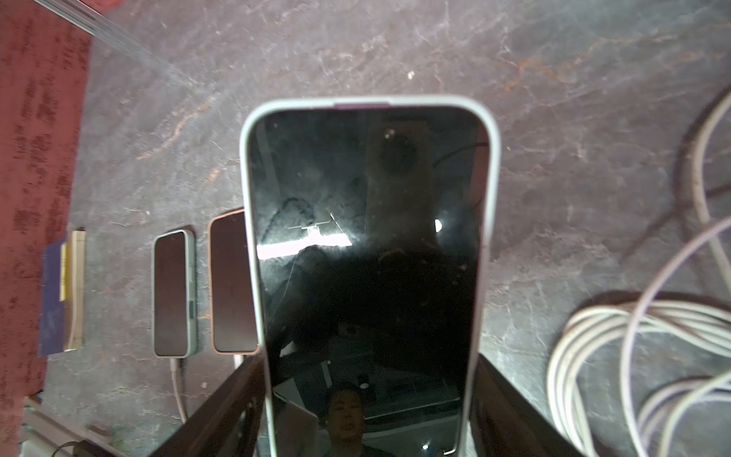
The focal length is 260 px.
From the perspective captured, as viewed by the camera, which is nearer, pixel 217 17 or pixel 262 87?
pixel 262 87

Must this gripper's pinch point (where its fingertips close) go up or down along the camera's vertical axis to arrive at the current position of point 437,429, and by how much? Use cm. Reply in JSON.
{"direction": "down", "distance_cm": 1.9}

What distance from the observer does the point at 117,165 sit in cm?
44.6

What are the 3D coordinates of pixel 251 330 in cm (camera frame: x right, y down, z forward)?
(-12.2, 11.0, 28.5)

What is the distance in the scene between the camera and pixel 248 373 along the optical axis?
0.09 metres

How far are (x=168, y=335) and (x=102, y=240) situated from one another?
0.803ft

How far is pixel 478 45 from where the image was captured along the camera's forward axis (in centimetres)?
23.0

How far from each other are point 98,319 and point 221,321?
28.7 centimetres

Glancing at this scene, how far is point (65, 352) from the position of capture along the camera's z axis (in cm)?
44.1

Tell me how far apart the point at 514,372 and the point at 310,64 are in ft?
1.14

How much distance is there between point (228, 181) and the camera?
0.33 metres

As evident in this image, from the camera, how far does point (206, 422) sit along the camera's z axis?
0.07 m

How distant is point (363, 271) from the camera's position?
3.37 inches

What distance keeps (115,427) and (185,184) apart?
0.34m

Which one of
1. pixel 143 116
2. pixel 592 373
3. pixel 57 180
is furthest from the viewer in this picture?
pixel 57 180

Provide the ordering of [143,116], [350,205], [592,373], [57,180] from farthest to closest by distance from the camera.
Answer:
[57,180] > [143,116] > [592,373] > [350,205]

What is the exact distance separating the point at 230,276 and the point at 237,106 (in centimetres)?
21.0

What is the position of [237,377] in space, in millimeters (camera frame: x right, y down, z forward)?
(-40, 46, 83)

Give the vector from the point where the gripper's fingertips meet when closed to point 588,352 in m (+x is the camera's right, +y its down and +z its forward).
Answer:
(0.145, 0.026, 0.069)

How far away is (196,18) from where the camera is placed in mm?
404

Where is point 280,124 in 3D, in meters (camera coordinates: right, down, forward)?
(-0.024, -0.028, 0.078)

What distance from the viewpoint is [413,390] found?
0.09 metres

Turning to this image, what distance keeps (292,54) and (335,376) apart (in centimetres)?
34.0

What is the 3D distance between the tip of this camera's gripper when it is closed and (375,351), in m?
0.01

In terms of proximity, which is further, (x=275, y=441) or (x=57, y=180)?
(x=57, y=180)

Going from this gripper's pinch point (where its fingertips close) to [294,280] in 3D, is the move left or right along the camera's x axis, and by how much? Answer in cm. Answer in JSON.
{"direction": "left", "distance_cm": 2.3}

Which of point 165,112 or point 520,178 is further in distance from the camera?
point 165,112
